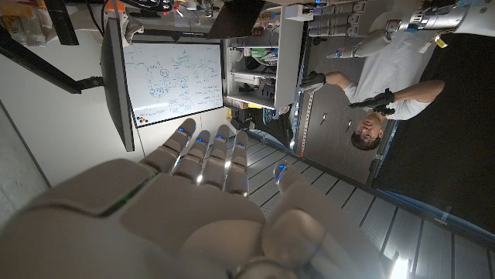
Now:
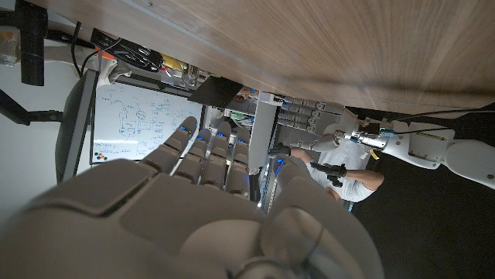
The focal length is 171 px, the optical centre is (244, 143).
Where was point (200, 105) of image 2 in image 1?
[218, 50]
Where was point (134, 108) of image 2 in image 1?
[157, 67]
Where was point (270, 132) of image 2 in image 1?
[297, 61]
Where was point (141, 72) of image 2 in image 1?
[152, 25]
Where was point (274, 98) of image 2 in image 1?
[303, 10]
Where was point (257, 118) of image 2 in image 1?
[282, 46]
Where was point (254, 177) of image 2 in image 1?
[284, 115]
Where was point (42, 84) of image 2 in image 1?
[77, 43]
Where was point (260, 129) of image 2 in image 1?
[286, 60]
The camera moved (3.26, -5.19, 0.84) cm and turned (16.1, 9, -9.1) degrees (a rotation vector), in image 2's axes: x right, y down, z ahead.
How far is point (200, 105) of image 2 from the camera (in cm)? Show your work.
Match in image 1: (218, 50)
Lens distortion: small, but non-square pixels can throw off triangulation
Depth by eye ≈ 234.2 cm
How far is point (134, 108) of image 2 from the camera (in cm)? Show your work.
Match in image 1: (157, 67)
Lens distortion: small, but non-square pixels can throw off triangulation
Depth by eye ≈ 179.1 cm
